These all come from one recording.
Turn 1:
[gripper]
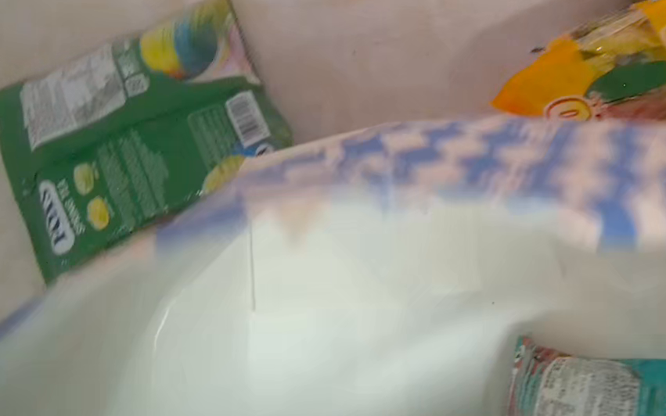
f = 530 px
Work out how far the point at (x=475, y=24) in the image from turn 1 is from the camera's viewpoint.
15.3 in
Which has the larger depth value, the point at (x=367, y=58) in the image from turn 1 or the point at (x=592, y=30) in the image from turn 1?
the point at (x=367, y=58) in the image from turn 1
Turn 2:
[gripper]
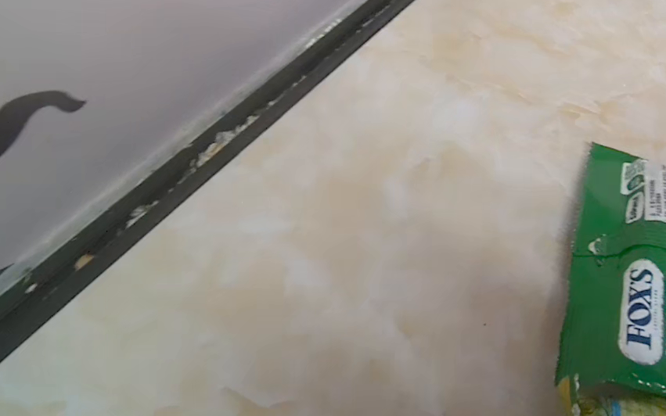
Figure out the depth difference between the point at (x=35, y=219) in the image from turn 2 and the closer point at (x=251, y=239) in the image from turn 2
1.8 in
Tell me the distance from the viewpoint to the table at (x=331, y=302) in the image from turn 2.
9.1 in
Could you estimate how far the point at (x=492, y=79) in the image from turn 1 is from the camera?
14.9 in
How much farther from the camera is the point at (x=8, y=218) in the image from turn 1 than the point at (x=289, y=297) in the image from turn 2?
6.7 in
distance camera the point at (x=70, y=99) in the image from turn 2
10.9 in
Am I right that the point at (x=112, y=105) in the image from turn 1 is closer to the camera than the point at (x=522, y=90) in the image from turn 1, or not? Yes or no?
no
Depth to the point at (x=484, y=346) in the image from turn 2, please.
8.6 in
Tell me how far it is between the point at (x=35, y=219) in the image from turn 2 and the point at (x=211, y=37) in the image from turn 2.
4.9 in
